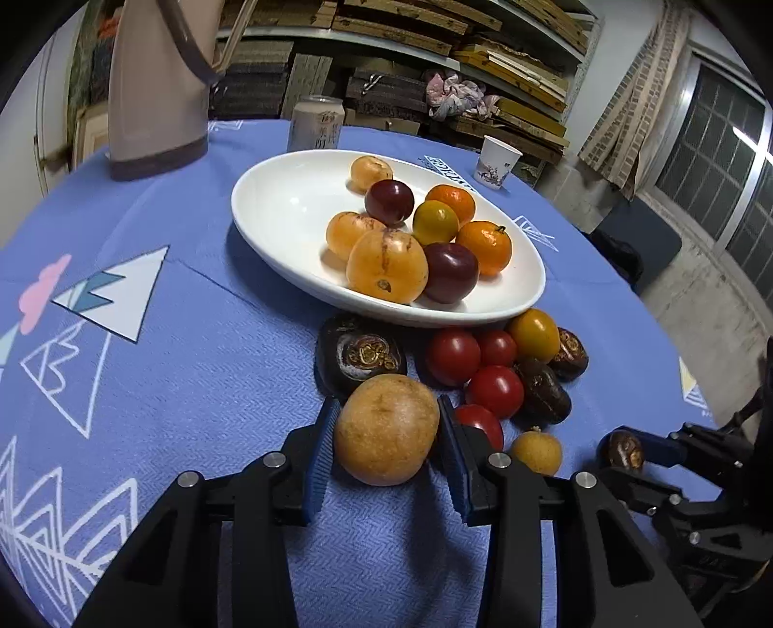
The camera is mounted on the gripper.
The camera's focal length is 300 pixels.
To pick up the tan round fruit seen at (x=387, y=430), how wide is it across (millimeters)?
35

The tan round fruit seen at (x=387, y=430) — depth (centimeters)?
9.4

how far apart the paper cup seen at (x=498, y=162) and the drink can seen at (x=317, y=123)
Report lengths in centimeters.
30.5

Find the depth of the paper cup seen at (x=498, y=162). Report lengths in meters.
0.418

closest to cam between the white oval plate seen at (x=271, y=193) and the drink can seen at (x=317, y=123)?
white oval plate

